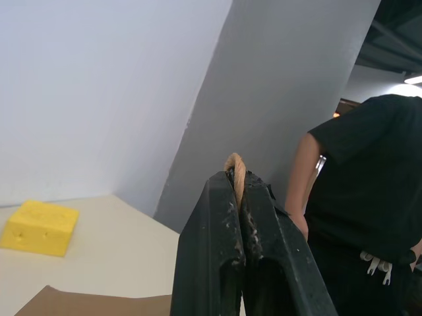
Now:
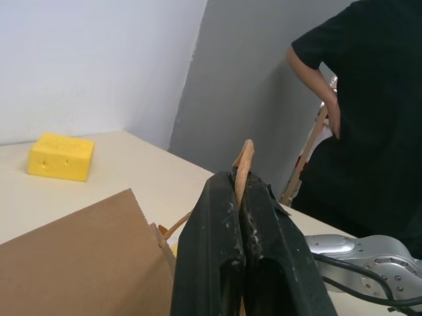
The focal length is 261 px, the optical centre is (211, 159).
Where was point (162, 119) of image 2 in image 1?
[151, 184]
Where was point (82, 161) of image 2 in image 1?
[63, 235]
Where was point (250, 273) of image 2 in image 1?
on the gripper
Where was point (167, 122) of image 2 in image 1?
[156, 186]
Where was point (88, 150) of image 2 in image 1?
[71, 221]
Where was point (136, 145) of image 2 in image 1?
[123, 212]
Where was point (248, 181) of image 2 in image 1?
on the gripper
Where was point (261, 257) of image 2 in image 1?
on the gripper
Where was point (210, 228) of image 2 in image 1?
on the gripper
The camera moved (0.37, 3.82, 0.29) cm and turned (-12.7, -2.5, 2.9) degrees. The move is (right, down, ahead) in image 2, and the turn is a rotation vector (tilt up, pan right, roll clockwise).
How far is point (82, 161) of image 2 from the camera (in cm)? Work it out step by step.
Same point in image 1: (63, 235)
Lens distortion: small
With the camera's turn undone = (63, 235) rotated by (12.7, 2.5, -2.9) degrees = (86, 181)
Disparity in y = 181 - 161 = 20 px
Pixels from centre = 181 - 159 = 22 px
Depth = (focal length * move down - pixels from centre * move ahead) / disparity = (261 * 3.82 - 22 * 0.29) / 20 = (997.02 - 6.38) / 20 = 990.64 / 20 = 49.5 cm
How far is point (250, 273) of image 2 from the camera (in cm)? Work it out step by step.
Same point in image 1: it moves with the camera, so can't triangulate
Depth by eye: about 5.9 cm
